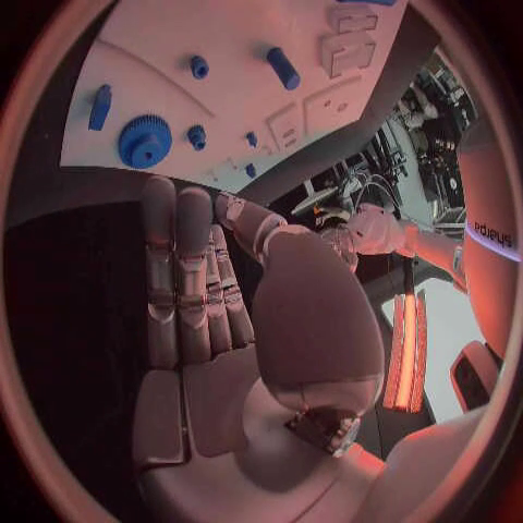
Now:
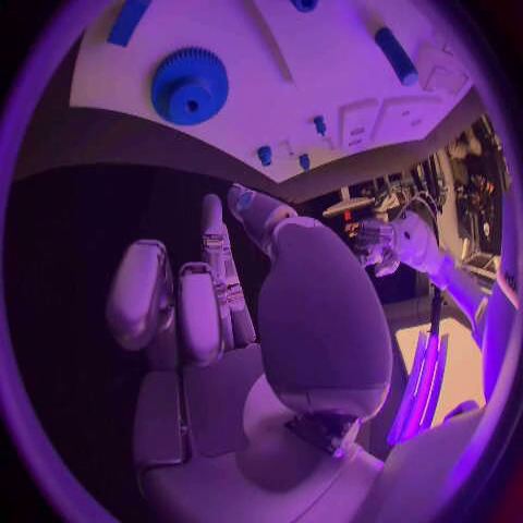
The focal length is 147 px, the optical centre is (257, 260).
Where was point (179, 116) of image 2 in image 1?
[140, 163]
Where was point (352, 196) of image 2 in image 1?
[316, 189]
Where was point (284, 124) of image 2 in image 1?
[223, 147]
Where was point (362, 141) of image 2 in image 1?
[296, 139]
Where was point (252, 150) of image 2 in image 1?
[203, 173]
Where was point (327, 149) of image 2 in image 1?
[267, 155]
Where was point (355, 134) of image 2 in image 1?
[287, 136]
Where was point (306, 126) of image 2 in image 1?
[241, 143]
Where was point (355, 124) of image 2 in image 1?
[284, 128]
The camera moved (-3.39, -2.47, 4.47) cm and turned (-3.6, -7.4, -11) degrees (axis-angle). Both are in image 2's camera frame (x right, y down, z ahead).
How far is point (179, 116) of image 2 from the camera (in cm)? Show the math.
In image 1: (140, 163)
Lens distortion: too large to triangulate
Depth by eye: about 8.4 cm
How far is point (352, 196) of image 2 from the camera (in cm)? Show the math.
In image 1: (316, 189)
Lens distortion: too large to triangulate
Depth by eye: about 132.3 cm
